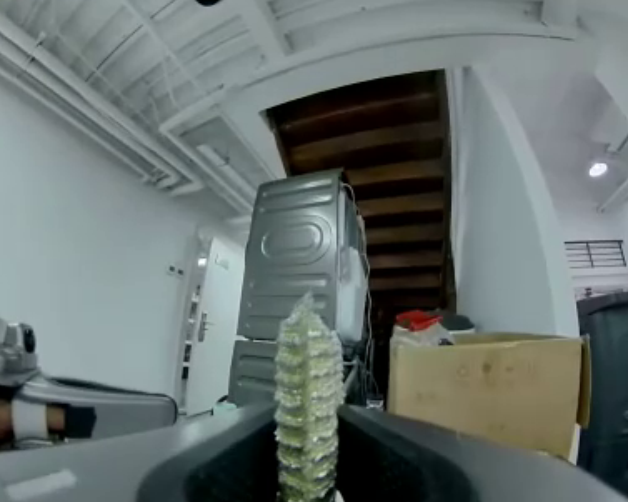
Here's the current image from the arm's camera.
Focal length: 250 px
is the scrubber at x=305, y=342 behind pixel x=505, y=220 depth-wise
No

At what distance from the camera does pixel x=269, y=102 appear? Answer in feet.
5.1 ft

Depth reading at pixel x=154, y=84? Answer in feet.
5.2 ft

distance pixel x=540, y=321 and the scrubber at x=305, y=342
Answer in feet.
3.5 ft

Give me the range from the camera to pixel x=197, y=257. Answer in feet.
8.8 ft

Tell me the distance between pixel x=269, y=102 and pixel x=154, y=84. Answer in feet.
3.1 ft

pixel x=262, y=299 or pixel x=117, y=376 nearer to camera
Pixel x=262, y=299

